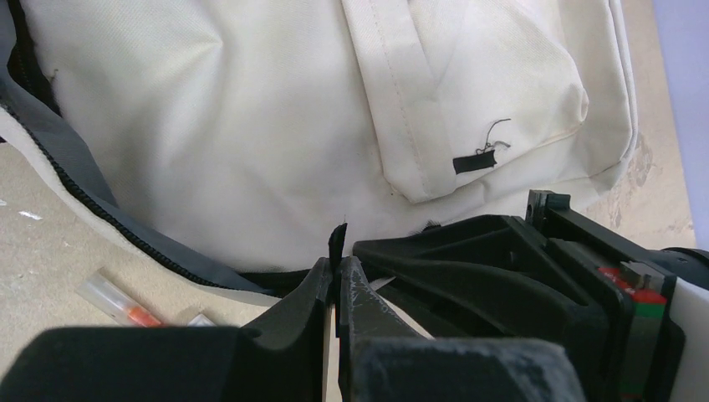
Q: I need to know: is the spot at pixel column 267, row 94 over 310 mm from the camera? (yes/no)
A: no
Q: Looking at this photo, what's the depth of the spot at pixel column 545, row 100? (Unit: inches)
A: Somewhere near 10.3 in.
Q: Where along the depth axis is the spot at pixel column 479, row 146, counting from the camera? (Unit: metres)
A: Close to 0.241 m.
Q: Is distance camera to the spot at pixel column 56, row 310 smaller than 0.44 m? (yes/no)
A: yes
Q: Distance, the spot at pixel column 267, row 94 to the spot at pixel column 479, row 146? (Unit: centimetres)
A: I get 14.0 cm.
